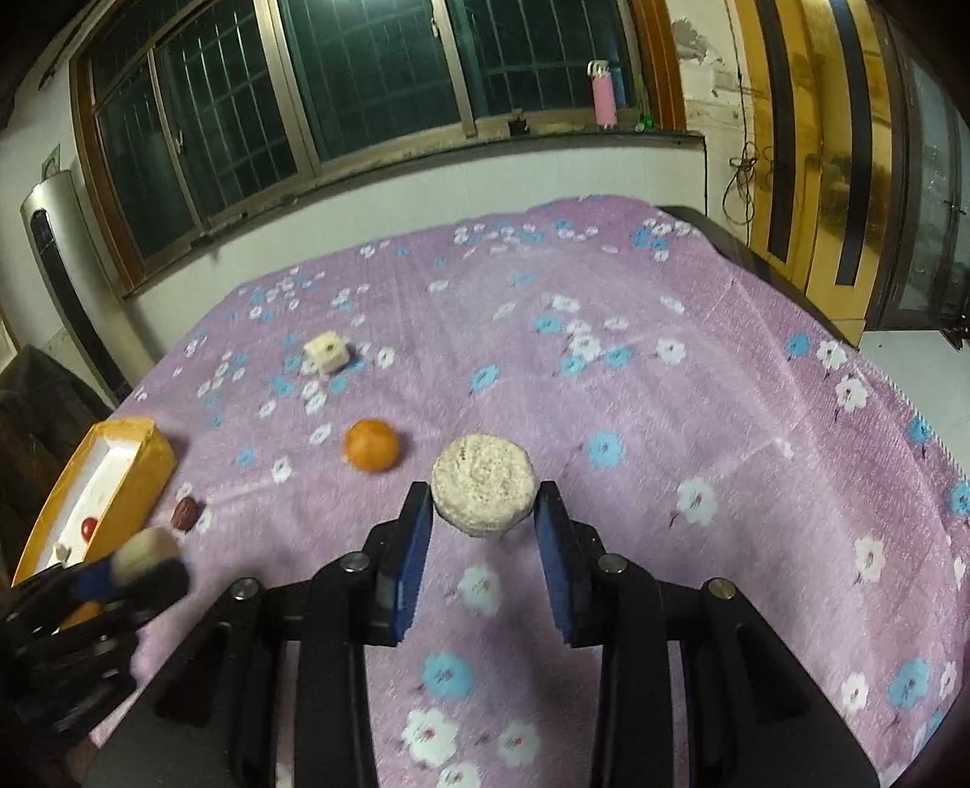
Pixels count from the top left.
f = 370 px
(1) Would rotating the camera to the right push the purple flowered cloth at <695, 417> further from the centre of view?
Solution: no
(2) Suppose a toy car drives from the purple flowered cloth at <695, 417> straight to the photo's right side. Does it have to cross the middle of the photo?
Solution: no
